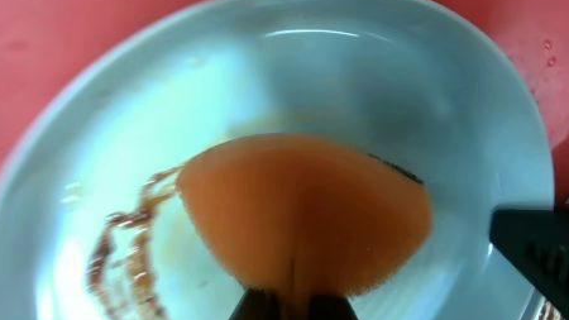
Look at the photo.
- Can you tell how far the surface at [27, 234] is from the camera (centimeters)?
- 11.4 cm
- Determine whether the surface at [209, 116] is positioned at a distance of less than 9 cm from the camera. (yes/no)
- no
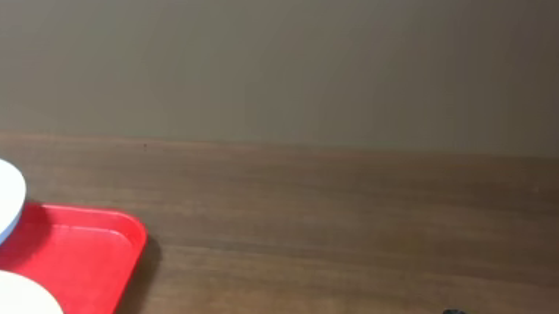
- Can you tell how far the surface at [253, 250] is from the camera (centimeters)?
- 42.5 cm
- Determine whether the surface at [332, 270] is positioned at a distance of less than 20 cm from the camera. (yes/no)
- no
